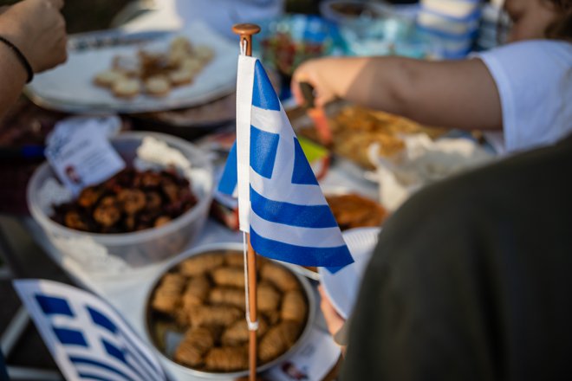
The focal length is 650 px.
**Question:** what depth is the white plastic bowl seen at (124, 244) at
A: 0.475 m
B: 0.889 m
**Answer:** B

**Question:** What distance is the white plate seen at (99, 60) from the camera at?
A: 1.337 m
B: 2.634 m
**Answer:** A

**Question:** Which is closer to the camera if you compare the point at (349, 66) and the blue and white flag seen at (277, 181)?
A: the blue and white flag seen at (277, 181)
B: the point at (349, 66)
**Answer:** A

**Question:** Which one is more in the foreground, the point at (388, 307) or the point at (88, 159)?
A: the point at (88, 159)
B: the point at (388, 307)
**Answer:** B

**Question:** Roughly how far is the white plastic bowl seen at (124, 244) from the point at (117, 207) in the actual scene?
A: 0.107 m
B: 0.074 m
**Answer:** B

